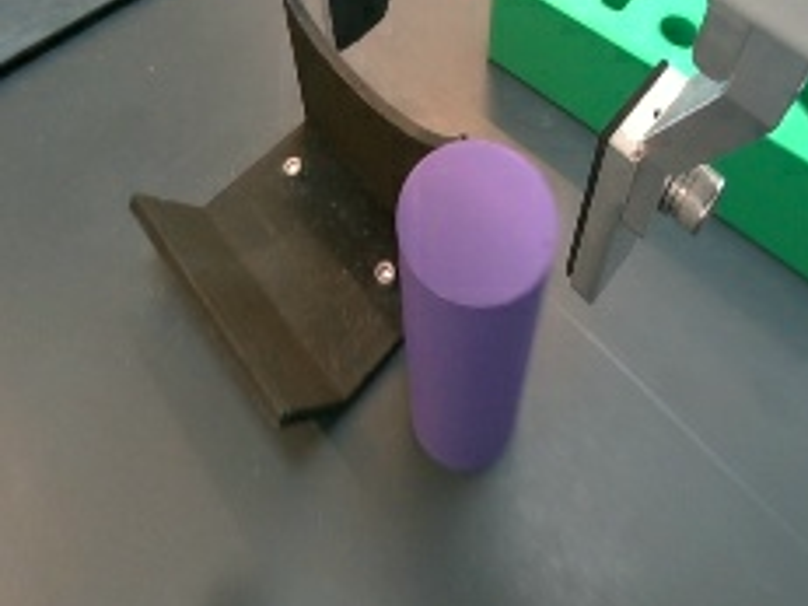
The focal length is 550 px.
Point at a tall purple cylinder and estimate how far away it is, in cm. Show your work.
Pixel: (477, 222)
Edge pixels: (404, 304), (540, 304)
Span in pixels = 540 - 404 = 136 px
Real span: about 4.3 cm
Depth = focal length * real span / span in pixels = 550 * 4.3 / 136 = 17.4 cm
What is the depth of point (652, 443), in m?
0.238
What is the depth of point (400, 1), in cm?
38.6
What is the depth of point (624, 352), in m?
0.259
